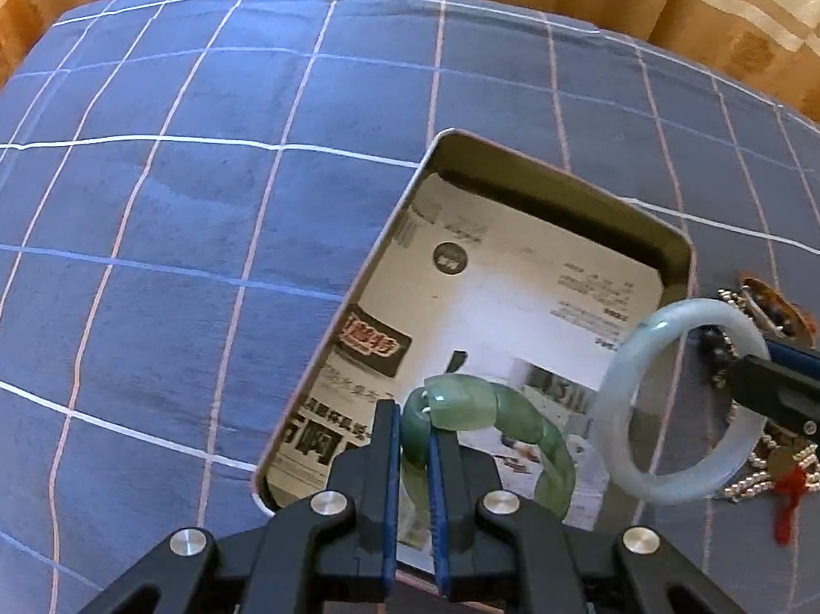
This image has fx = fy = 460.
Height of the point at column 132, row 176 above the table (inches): 0.0
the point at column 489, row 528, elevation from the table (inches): 5.1
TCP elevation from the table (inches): 3.2
